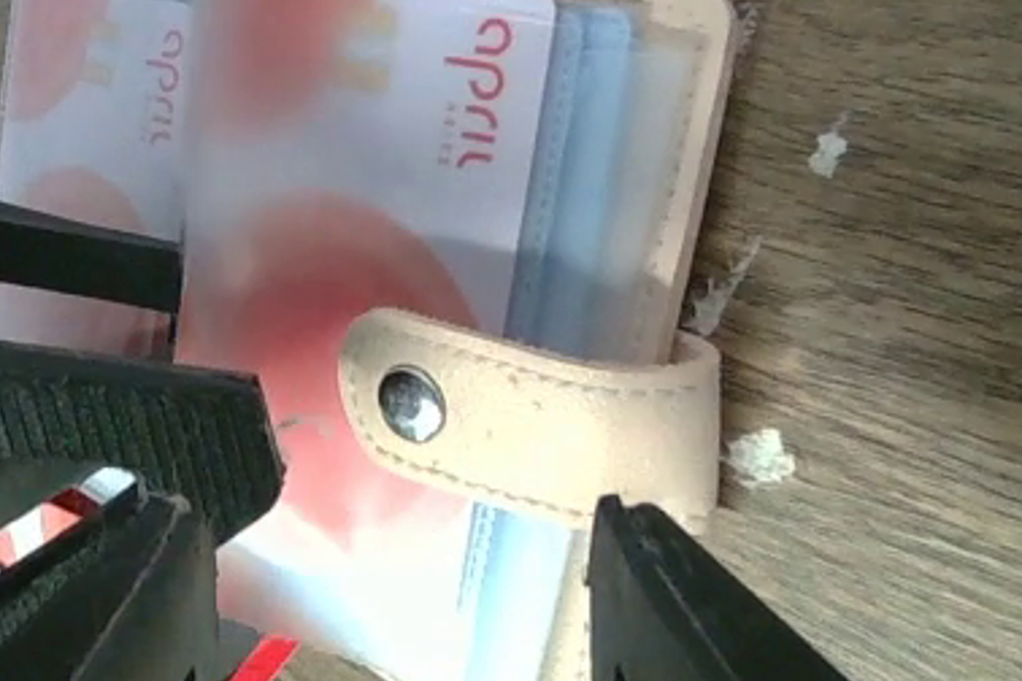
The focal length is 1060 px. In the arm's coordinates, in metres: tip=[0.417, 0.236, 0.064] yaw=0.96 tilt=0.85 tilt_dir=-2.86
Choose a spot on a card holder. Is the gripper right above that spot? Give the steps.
Card holder: pixel (547, 431)
Where the gripper would land: (565, 511)
Gap right in the image ≈ -0.003 m
Gap up in the image ≈ 0.009 m
Image right, in the arm's axes = (cos(yaw), sin(yaw)) = (cos(0.96), sin(0.96)) = (0.574, 0.819)
Image up, in the arm's axes = (-sin(yaw), cos(yaw)) = (-0.819, 0.574)
Move = gap right · image right + gap up · image up = -0.003 · (0.574, 0.819) + 0.009 · (-0.819, 0.574) = (-0.009, 0.003) m
Goal = tip + move = (0.417, 0.236) + (-0.009, 0.003) = (0.408, 0.239) m
Distance to move = √((-0.009)² + 0.003²) = 0.009 m
Lined up (within 0.02 m)? 0.009 < 0.02, so yes
